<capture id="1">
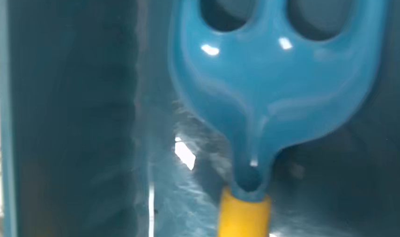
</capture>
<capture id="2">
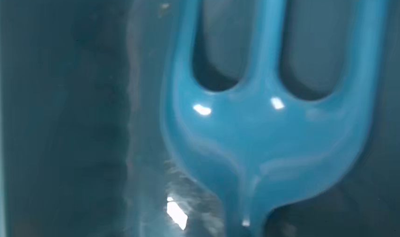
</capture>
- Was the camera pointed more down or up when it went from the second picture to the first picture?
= down
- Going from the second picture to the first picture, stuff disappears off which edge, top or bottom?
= top
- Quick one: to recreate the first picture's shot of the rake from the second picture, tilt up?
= no
